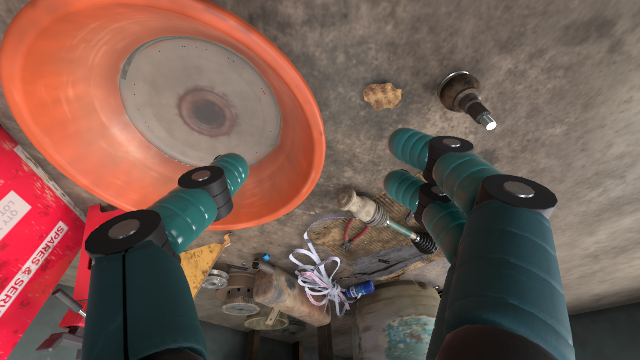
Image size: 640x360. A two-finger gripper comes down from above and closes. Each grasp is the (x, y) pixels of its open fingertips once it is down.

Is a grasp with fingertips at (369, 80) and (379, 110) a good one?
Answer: Yes

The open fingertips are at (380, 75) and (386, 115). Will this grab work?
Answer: Yes

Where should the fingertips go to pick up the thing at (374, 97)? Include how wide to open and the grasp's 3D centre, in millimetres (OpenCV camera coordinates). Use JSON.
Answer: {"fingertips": [[377, 112], [389, 76]], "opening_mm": 77, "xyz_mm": [127, -170, 502]}

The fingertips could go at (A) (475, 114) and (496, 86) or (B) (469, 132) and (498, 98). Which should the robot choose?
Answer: B

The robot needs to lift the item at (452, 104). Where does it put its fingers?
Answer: [[462, 127], [499, 99]]

